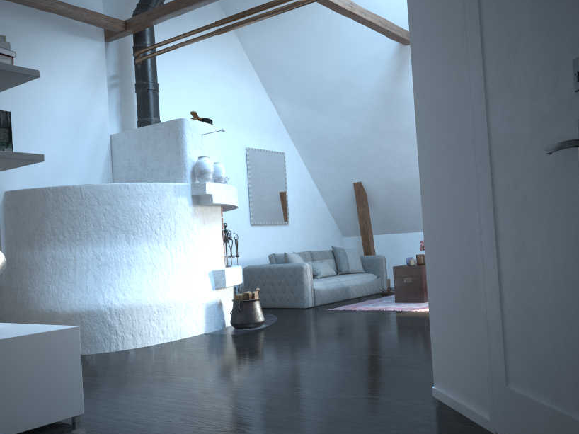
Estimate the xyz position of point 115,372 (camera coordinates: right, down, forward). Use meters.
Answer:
(-1.31, 1.17, 4.66)

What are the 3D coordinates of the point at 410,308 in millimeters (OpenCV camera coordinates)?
(1484, 1117, 7669)

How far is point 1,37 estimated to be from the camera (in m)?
3.24

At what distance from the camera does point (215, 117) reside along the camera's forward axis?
9.20 metres

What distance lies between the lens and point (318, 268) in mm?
9497

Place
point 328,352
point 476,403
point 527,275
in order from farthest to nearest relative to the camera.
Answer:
point 328,352, point 476,403, point 527,275

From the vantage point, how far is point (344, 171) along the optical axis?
10.7 metres

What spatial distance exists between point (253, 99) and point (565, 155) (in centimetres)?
818

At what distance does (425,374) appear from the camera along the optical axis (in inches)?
155

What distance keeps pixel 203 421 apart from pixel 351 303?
5.76 metres

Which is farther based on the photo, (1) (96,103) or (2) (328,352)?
(1) (96,103)

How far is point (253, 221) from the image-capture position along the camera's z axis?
31.7ft

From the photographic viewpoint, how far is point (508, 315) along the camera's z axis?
252cm

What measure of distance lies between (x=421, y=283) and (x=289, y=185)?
3207mm

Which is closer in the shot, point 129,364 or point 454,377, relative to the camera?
point 454,377

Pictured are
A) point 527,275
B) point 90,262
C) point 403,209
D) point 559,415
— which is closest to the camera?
point 559,415

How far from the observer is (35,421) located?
3.11 m

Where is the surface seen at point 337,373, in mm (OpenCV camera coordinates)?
(321, 1036, 4141)

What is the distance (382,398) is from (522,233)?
4.71 feet

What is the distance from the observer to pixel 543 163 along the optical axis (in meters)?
2.20

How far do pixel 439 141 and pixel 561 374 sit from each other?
1.36 meters

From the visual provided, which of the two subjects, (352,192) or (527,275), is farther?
(352,192)

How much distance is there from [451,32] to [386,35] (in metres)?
5.45
